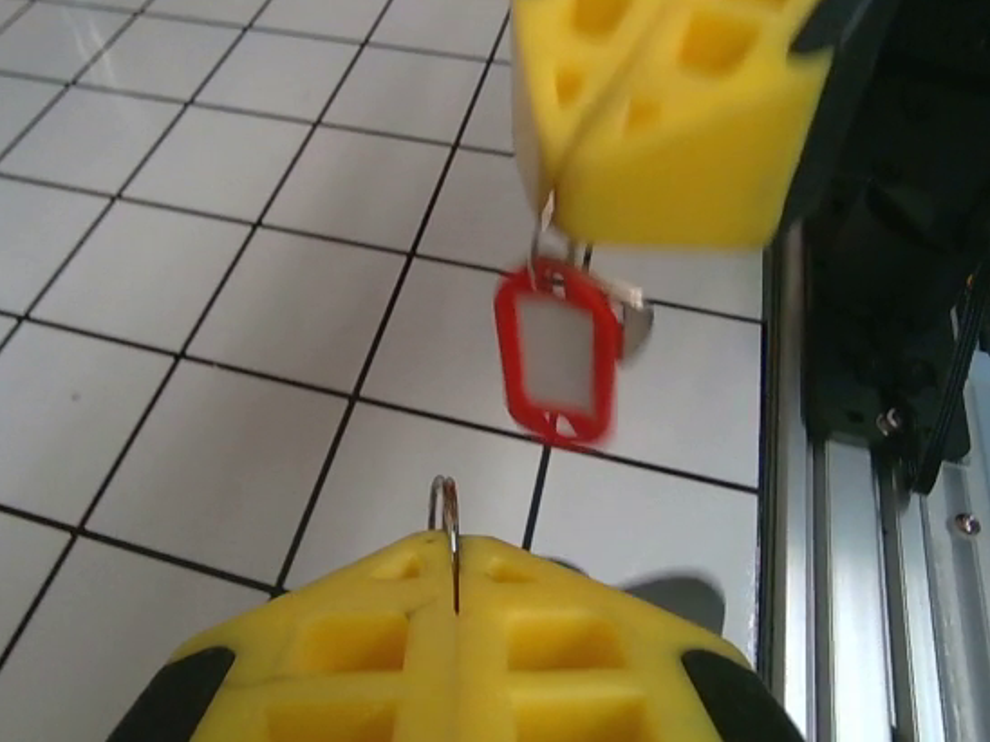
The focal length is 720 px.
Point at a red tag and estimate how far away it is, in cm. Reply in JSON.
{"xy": [523, 286], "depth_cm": 11.5}
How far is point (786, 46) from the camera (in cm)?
9.6
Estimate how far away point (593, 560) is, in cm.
31.3
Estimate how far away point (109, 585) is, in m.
0.31
